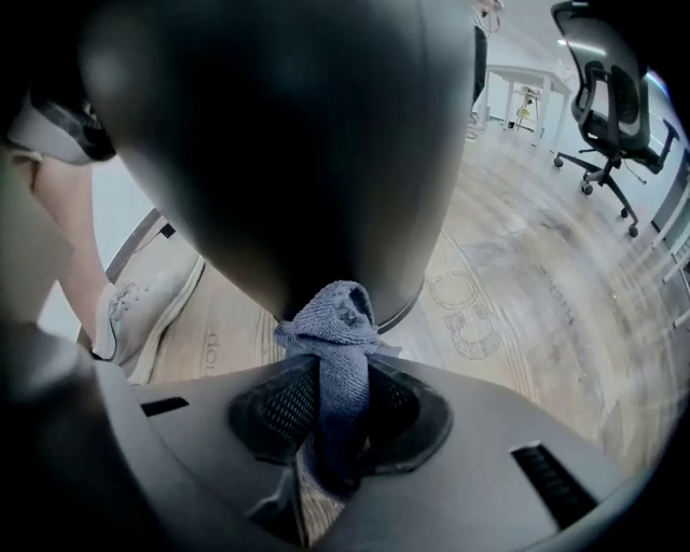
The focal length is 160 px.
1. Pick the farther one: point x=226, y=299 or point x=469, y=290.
point x=226, y=299
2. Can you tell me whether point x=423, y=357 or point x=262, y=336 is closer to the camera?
point x=423, y=357
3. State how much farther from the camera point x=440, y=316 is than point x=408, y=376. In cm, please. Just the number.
9.2
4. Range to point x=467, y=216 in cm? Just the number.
24.4
